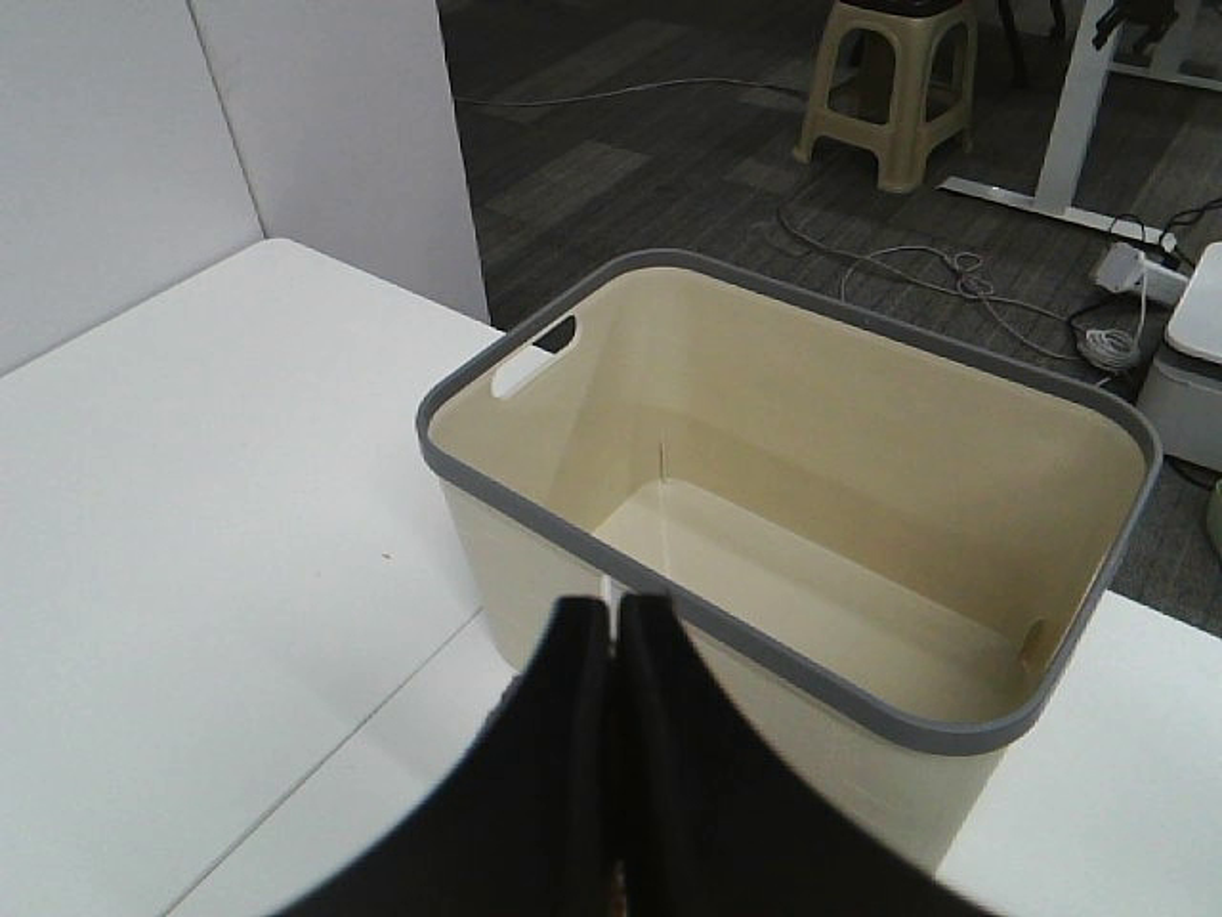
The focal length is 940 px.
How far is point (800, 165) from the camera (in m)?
2.822
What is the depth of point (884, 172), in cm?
269.5
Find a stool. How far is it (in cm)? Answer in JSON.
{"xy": [896, 86], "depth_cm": 254.3}
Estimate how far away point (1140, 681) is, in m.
0.623
